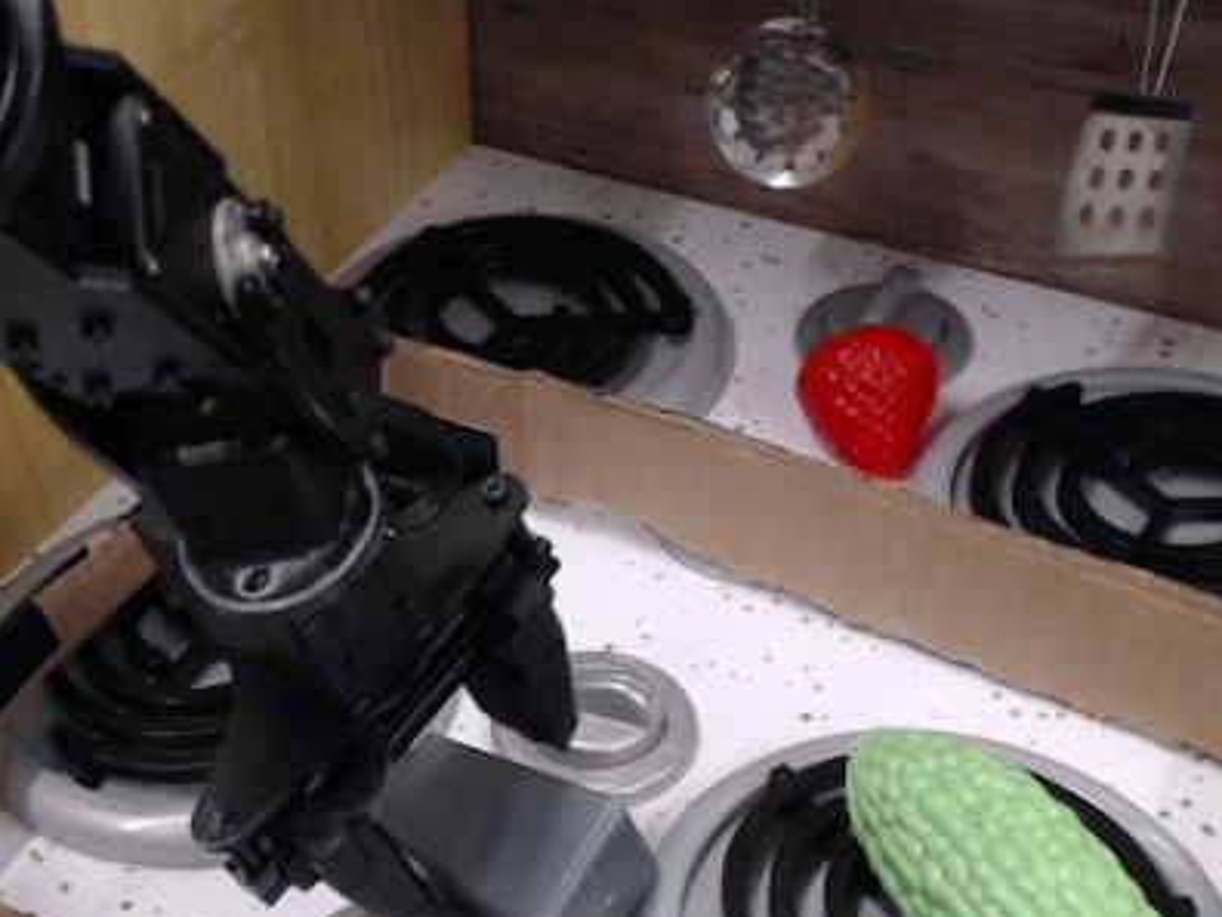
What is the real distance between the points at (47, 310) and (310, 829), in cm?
14.7
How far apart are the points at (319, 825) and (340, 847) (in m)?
0.006
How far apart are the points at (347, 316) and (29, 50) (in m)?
0.117
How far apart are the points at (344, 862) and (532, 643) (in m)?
0.064
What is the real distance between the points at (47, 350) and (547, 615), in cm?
15.2
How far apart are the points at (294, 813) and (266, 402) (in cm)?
9.8
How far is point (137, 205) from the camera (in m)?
0.269
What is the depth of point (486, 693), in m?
0.443
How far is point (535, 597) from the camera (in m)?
0.402
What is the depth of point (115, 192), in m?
0.270
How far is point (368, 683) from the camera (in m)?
0.376
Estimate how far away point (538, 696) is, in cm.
41.9
